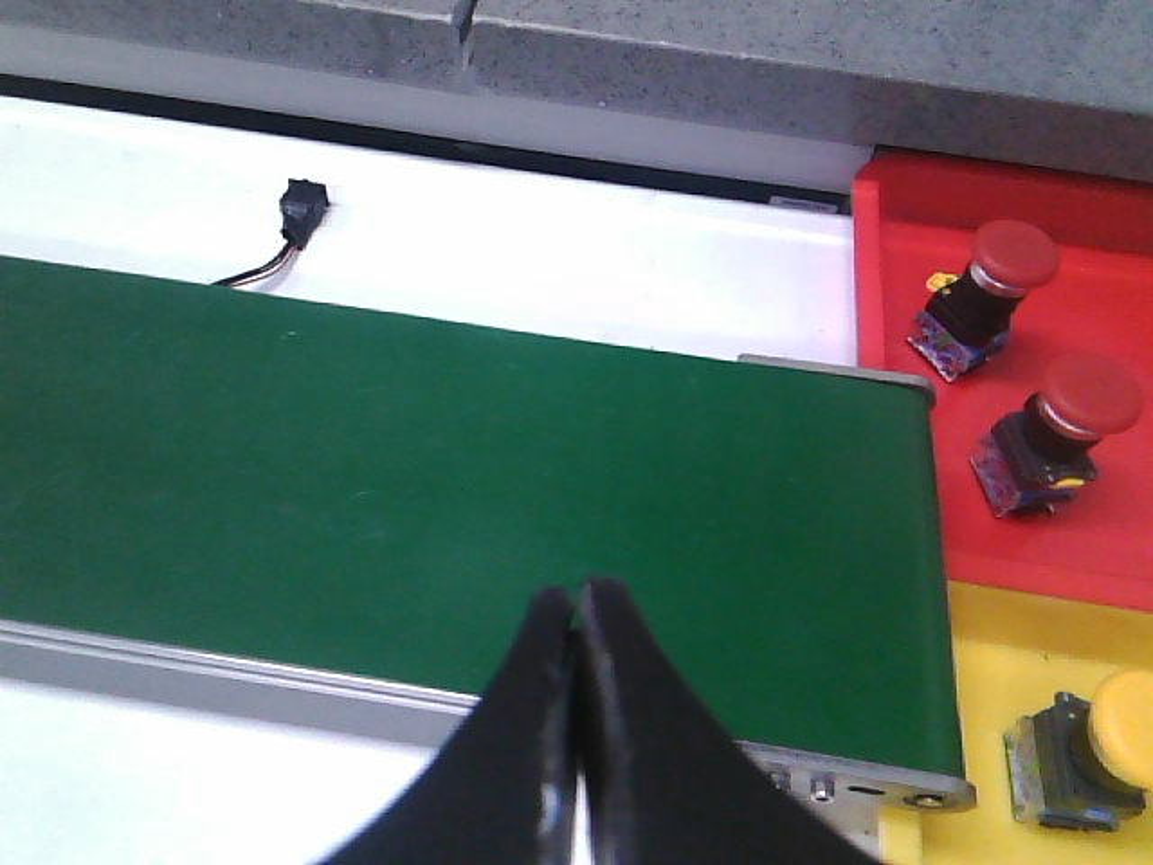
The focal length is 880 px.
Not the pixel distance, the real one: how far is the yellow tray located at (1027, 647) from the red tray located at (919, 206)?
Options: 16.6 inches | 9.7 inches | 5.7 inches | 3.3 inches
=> 9.7 inches
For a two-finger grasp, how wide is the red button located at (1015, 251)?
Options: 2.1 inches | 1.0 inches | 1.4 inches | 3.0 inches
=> 1.4 inches
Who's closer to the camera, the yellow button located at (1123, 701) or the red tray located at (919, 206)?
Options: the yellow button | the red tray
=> the yellow button
